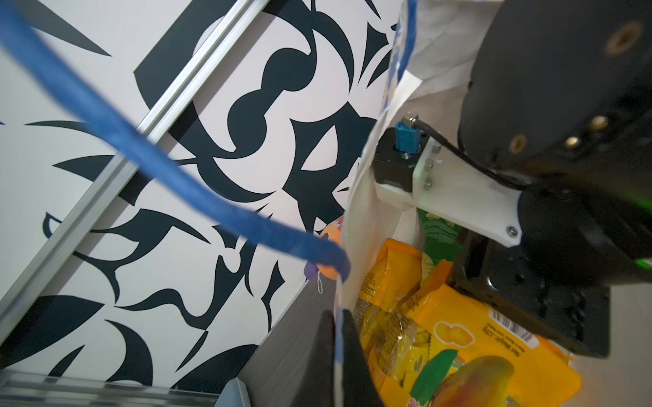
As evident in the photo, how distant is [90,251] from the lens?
367 mm

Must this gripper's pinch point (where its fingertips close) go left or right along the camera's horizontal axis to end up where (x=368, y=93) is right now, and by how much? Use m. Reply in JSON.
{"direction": "right", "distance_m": 0.084}

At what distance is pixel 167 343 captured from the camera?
470mm

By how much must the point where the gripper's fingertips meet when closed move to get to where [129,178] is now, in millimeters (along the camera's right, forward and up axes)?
(-308, 249, 76)

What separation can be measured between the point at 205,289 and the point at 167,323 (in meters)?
0.090

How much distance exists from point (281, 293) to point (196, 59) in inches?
18.77

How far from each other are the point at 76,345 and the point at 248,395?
31.7 cm

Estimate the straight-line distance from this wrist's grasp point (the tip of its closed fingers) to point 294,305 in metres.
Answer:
0.476

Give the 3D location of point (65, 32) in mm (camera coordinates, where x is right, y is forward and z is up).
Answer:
(-337, 287, 193)

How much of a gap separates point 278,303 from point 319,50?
54.4 centimetres

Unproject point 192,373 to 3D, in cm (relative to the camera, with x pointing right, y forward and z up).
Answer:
(-31.5, 51.2, -37.5)

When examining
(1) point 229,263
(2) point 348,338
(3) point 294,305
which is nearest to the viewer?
(2) point 348,338

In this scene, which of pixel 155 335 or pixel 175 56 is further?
pixel 155 335

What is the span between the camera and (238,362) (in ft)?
1.818

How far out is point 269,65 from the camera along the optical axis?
1.367 feet

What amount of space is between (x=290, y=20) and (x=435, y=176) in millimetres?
431

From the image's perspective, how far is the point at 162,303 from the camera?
44.3cm

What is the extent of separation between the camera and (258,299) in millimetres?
537

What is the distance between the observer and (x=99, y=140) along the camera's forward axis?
1.079 ft

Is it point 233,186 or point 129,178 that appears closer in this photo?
point 129,178

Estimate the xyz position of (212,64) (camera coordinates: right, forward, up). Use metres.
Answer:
(-0.186, 0.352, 0.192)

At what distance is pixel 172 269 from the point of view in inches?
17.09

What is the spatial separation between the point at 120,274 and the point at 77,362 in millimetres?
173

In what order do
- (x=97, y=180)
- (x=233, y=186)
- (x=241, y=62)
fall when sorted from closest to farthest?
1. (x=97, y=180)
2. (x=241, y=62)
3. (x=233, y=186)

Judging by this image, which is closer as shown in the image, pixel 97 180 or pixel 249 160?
pixel 97 180

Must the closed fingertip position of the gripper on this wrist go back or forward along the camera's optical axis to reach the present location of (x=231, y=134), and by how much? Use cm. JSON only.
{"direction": "forward", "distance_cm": 32.2}

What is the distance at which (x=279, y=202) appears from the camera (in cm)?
49.6
